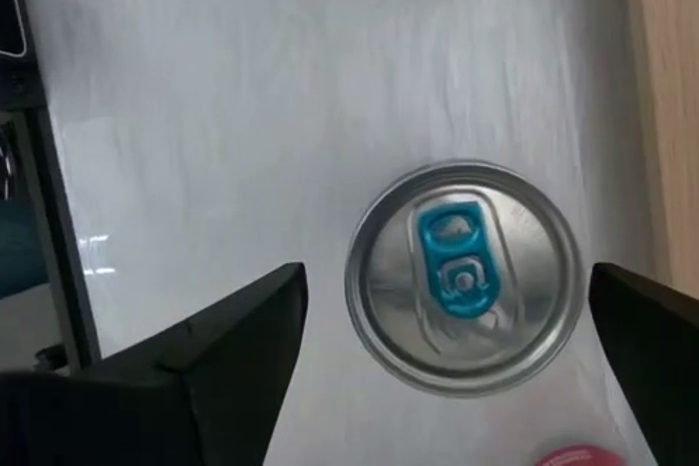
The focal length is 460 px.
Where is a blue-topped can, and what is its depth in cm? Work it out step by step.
Pixel: (466, 290)
Edges: (348, 305), (577, 252)
Span in the image = √((577 − 348)² + (305 − 252)²) = 235 px
Actual span ≈ 5.3 cm
Distance = focal length × actual span ÷ span in the image = 460 × 5.3 ÷ 235 = 10.4 cm
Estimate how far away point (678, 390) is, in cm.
8.2
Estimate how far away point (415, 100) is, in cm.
22.7
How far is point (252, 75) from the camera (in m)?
0.227
